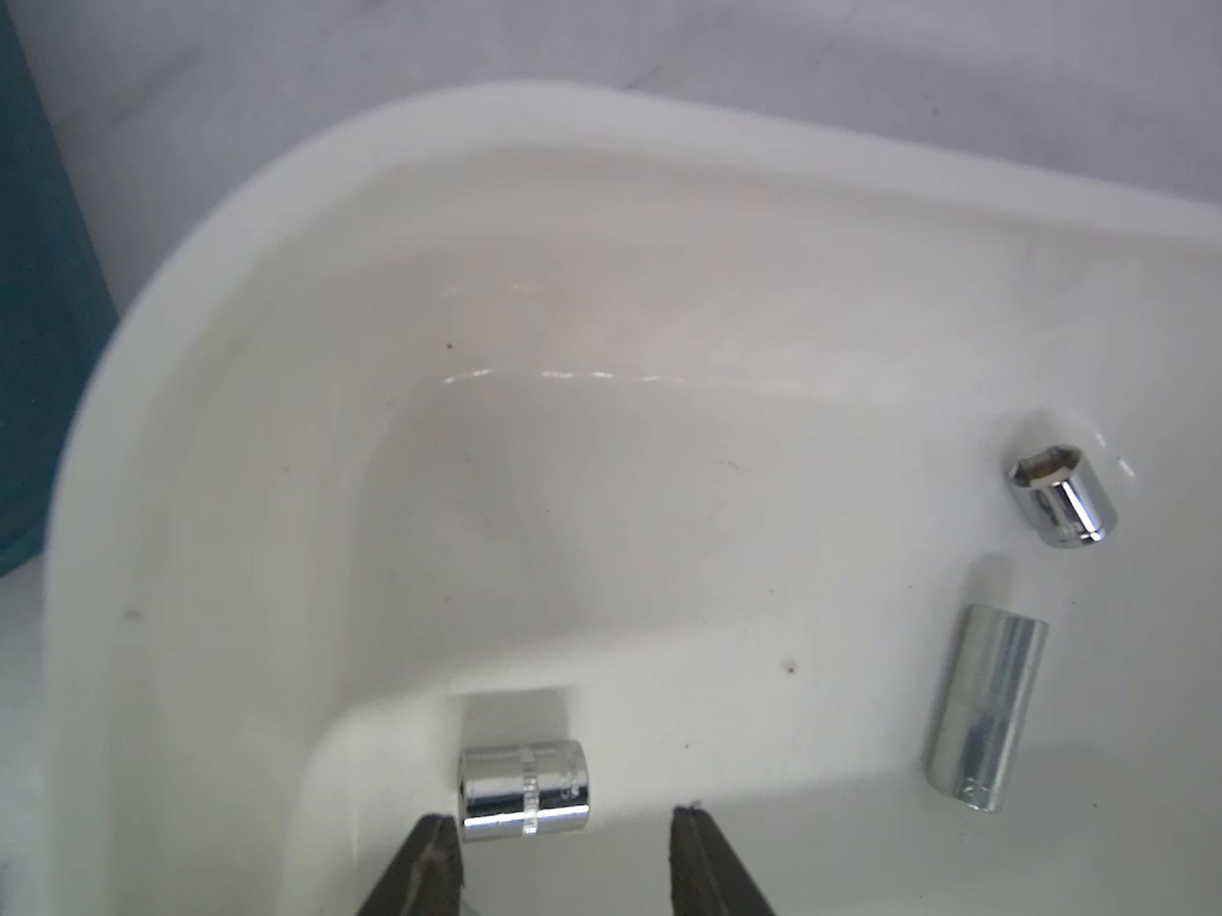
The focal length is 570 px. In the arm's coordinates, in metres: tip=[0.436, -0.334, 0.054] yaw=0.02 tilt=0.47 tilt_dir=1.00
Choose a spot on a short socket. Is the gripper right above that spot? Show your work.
Short socket: pixel (526, 789)
Spot straight below the gripper: (507, 751)
Error right in the image ≈ 0.003 m
Error up in the image ≈ -0.007 m
Image right, in the arm's axes = (cos(yaw), sin(yaw)) = (cos(0.02), sin(0.02)) = (1.000, 0.020)
Image up, in the arm's axes = (-sin(yaw), cos(yaw)) = (-0.020, 1.000)
Move = error right × image right + error up × image up = 0.003 × (1.000, 0.020) + (-0.007) × (-0.020, 1.000) = (0.003, -0.007) m
Goal = tip + move = (0.436, -0.334) + (0.003, -0.007) = (0.439, -0.341) m
Distance to move = √(0.003² + (-0.007)²) = 0.008 m
Lined up (within 0.02 m)? 0.008 < 0.02, so yes
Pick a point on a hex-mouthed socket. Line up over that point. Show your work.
Hex-mouthed socket: pixel (1062, 496)
Spot straight below the gripper: (507, 751)
Error right in the image ≈ 0.134 m
Error up in the image ≈ 0.049 m
Image right, in the arm's axes = (cos(yaw), sin(yaw)) = (cos(0.02), sin(0.02)) = (1.000, 0.020)
Image up, in the arm's axes = (-sin(yaw), cos(yaw)) = (-0.020, 1.000)
Move = error right × image right + error up × image up = 0.134 × (1.000, 0.020) + 0.049 × (-0.020, 1.000) = (0.133, 0.052) m
Goal = tip + move = (0.436, -0.334) + (0.133, 0.052) = (0.569, -0.282) m
Distance to move = √(0.133² + 0.052²) = 0.143 m
Already lined up (within 0.02 m)? 0.143 ≥ 0.02, so no
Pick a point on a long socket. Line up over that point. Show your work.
Long socket: pixel (984, 717)
Spot straight below the gripper: (507, 751)
Error right in the image ≈ 0.121 m
Error up in the image ≈ -0.003 m
Image right, in the arm's axes = (cos(yaw), sin(yaw)) = (cos(0.02), sin(0.02)) = (1.000, 0.020)
Image up, in the arm's axes = (-sin(yaw), cos(yaw)) = (-0.020, 1.000)
Move = error right × image right + error up × image up = 0.121 × (1.000, 0.020) + (-0.003) × (-0.020, 1.000) = (0.121, -0.001) m
Goal = tip + move = (0.436, -0.334) + (0.121, -0.001) = (0.557, -0.335) m
Distance to move = √(0.121² + (-0.001)²) = 0.121 m
Already lined up (within 0.02 m)? 0.121 ≥ 0.02, so no
